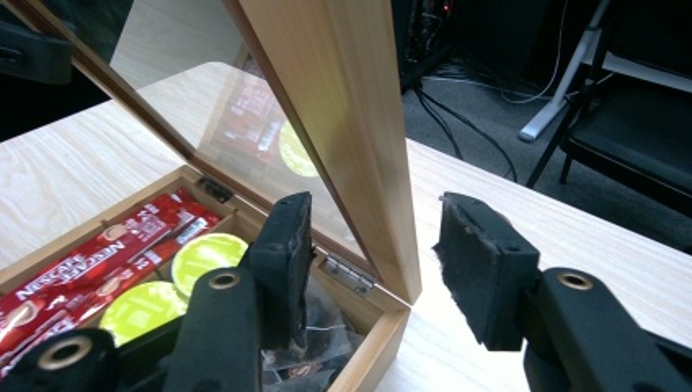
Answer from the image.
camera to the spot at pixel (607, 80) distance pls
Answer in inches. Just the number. 66.1
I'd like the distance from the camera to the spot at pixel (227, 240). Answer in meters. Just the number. 0.253
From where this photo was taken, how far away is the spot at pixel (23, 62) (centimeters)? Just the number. 17.6
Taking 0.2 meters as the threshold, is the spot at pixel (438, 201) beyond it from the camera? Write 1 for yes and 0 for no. 1
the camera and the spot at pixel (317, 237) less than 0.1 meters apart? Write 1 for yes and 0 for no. 0
